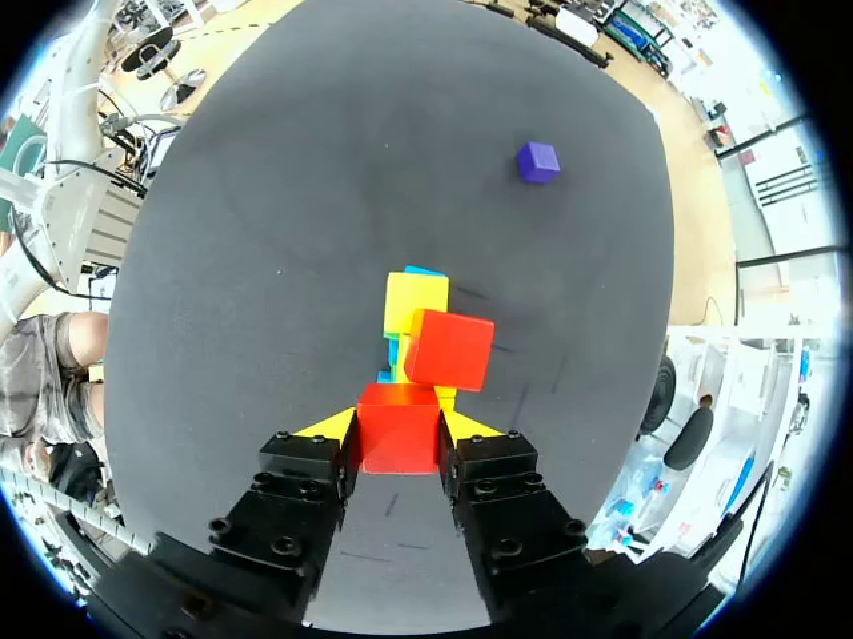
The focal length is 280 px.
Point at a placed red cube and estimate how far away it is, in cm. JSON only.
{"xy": [448, 353], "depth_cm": 11.1}
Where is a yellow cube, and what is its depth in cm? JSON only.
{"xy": [409, 292], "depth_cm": 13.8}
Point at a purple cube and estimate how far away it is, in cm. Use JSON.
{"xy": [537, 156], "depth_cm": 21.4}
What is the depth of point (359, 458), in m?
0.103
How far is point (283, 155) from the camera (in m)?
0.218
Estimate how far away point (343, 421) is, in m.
0.098
